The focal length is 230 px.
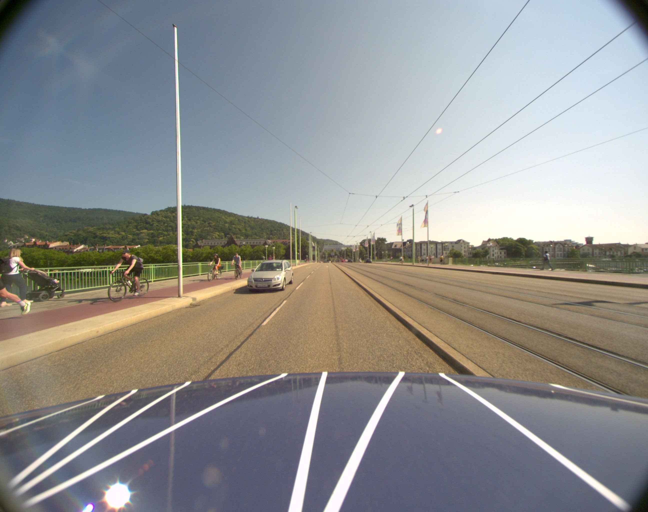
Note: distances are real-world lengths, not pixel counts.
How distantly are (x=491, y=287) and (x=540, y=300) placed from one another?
2810 mm

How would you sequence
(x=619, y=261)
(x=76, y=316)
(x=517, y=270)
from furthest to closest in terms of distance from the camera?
(x=517, y=270) → (x=619, y=261) → (x=76, y=316)

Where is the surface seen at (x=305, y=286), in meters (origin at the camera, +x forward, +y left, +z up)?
(12.95, 1.12, -1.60)

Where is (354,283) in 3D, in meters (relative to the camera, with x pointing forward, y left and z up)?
(13.60, -1.73, -1.49)

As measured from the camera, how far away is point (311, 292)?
35.2 ft

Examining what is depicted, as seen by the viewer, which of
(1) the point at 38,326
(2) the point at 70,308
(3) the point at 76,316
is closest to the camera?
(1) the point at 38,326

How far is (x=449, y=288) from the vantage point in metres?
10.5

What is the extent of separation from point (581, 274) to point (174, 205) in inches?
998

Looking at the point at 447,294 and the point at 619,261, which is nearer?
the point at 447,294

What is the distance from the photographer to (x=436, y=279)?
14752 mm

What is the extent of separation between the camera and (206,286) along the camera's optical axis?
495 inches

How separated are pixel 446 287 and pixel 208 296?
1078 centimetres

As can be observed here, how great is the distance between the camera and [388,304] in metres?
7.26

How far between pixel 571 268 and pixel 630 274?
3.58 metres

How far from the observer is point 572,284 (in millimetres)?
12661

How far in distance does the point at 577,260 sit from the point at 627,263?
3.02 m

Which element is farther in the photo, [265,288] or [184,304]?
[265,288]

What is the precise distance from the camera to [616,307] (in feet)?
21.1

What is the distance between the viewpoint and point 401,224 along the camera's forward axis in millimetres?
46657

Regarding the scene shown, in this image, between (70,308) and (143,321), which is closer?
(143,321)

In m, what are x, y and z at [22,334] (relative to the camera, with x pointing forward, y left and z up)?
(4.78, 6.36, -1.60)

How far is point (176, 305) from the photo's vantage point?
25.1ft

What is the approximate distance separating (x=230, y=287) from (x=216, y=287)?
0.66m
